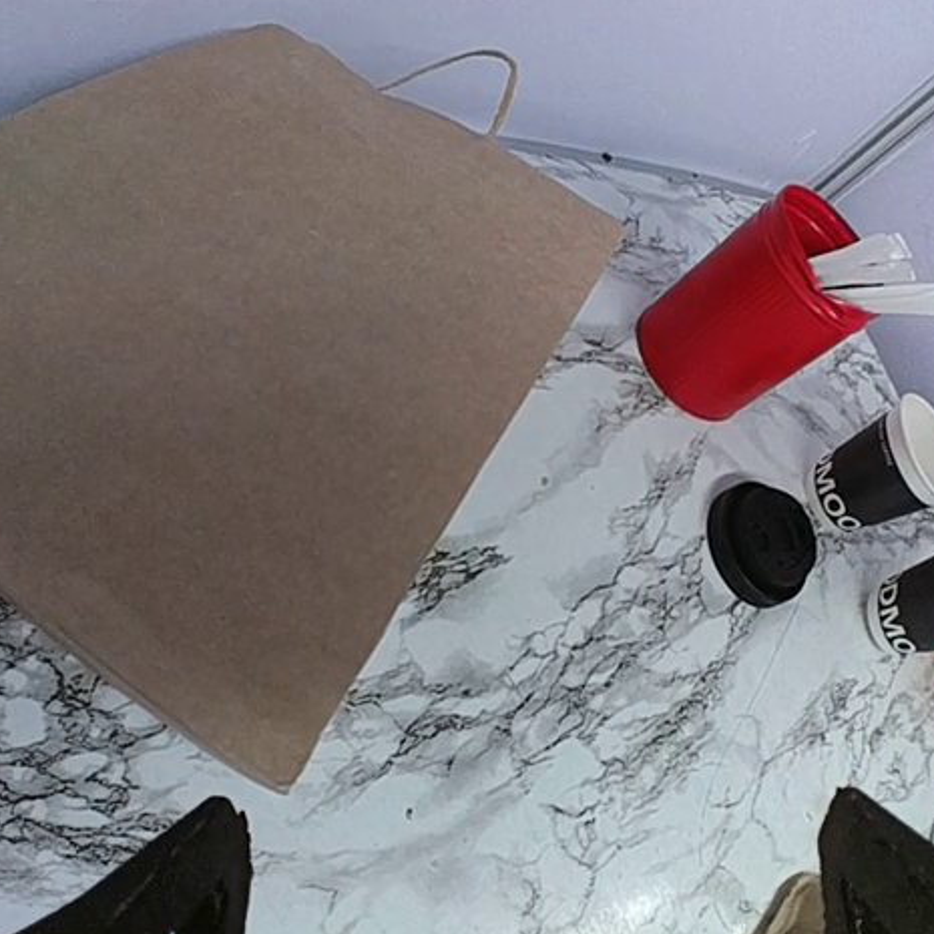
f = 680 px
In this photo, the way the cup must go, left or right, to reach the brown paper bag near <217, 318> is left.
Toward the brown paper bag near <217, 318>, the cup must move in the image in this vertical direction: up.
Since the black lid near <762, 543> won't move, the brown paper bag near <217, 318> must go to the right in the image to meet it.
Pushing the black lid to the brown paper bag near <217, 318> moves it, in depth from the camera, closer
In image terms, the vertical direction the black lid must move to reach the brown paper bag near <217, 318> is up.
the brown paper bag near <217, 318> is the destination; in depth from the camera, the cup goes closer
